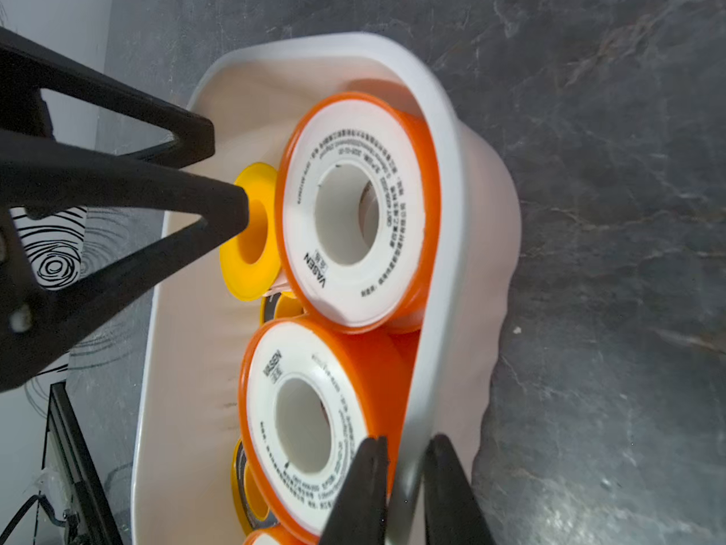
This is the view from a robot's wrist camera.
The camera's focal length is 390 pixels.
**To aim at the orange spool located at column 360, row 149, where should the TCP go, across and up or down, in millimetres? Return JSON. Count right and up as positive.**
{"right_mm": -15, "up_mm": 56}

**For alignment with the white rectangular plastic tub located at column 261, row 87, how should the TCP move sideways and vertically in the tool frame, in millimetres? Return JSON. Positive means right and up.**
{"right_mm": -62, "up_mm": 67}

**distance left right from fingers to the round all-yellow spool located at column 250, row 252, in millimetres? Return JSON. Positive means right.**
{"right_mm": -70}

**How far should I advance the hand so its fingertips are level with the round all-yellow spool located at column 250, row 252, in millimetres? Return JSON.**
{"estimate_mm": 86}

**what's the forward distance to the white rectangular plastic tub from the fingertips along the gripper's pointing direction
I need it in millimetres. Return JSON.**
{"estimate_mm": 109}

